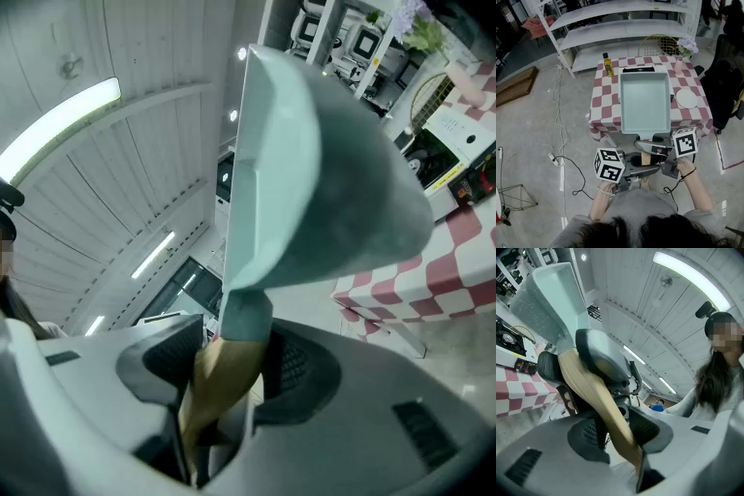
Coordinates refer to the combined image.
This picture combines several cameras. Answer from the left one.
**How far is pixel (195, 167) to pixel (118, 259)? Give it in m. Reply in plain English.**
distance from pixel (195, 167) to pixel (118, 259) is roughly 2.19 m

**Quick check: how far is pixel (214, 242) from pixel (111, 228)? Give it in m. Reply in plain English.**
The straight-line distance between pixel (214, 242) and pixel (111, 228) is 2.90 m.

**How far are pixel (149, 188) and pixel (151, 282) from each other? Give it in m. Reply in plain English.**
The segment joining pixel (149, 188) and pixel (151, 282) has a length of 2.83 m.

